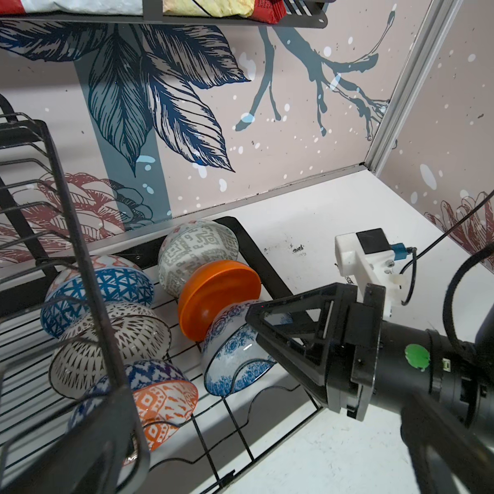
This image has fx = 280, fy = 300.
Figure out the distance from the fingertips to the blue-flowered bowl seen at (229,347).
20.1 centimetres

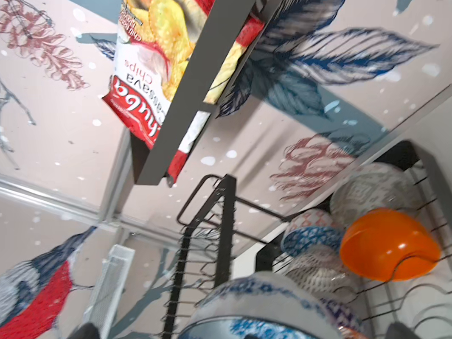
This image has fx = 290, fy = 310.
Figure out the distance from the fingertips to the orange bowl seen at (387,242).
33.9 centimetres

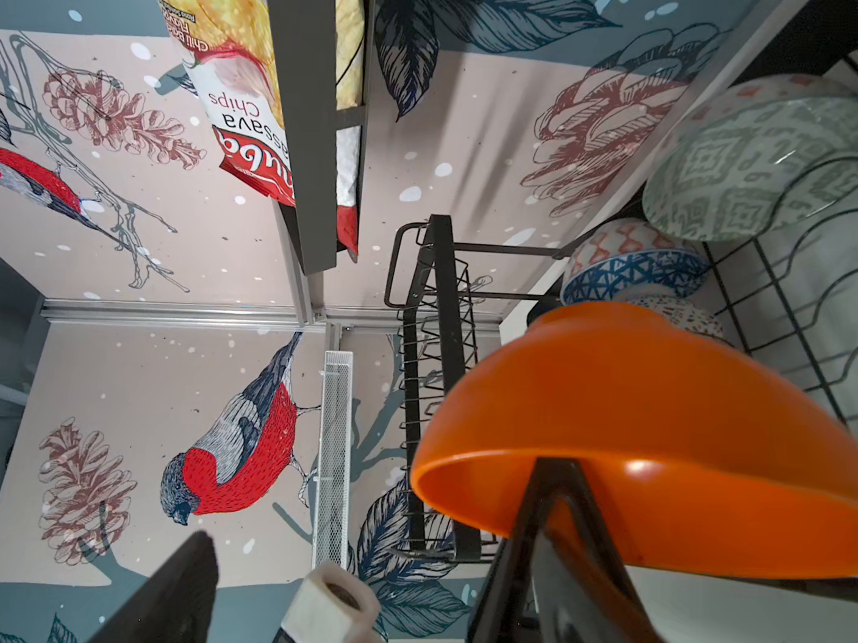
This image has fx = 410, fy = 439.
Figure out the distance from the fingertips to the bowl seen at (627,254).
33.5 centimetres

